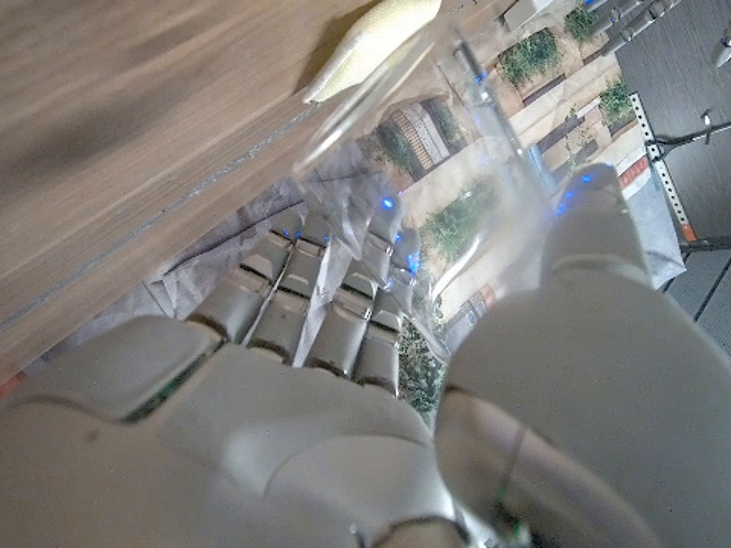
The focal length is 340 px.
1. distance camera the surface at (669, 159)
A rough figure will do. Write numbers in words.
seventy-seven inches
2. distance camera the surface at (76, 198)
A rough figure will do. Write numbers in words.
seven inches
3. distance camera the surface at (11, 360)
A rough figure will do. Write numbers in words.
fourteen inches
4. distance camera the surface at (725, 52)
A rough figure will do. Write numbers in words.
sixteen inches
